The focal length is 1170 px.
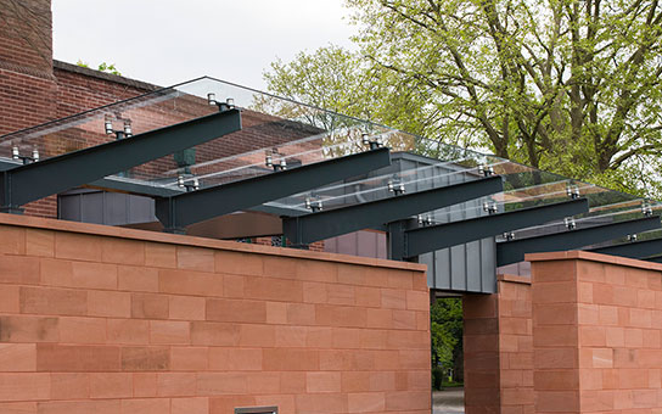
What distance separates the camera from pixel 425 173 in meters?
14.0

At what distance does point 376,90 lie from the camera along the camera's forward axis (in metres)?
35.1

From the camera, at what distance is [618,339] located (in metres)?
14.0

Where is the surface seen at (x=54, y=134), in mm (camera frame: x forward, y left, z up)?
(10666, 2517, 658)

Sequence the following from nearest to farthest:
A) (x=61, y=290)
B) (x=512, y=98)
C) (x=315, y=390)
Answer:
1. (x=61, y=290)
2. (x=315, y=390)
3. (x=512, y=98)

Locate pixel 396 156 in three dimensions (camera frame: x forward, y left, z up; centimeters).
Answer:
(1336, -74, 57)

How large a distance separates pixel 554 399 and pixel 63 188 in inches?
237

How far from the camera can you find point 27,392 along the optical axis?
9975 millimetres

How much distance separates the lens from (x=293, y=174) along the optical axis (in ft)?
39.5

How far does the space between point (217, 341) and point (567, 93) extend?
22577 millimetres

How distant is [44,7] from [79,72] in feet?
3.89

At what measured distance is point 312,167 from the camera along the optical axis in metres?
12.1

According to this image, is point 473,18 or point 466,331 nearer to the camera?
point 466,331

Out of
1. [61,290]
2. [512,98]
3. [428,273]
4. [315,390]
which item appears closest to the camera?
[61,290]

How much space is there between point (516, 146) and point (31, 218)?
2682cm

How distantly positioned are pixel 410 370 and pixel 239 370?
307cm

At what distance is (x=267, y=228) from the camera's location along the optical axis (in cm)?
1433

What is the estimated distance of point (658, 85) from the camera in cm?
3262

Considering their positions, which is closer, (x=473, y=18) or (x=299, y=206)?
(x=299, y=206)

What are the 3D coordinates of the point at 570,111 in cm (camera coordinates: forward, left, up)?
(3339, -681, 272)

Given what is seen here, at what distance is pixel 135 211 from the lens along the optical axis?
15.2 metres

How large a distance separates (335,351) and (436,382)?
4721 centimetres
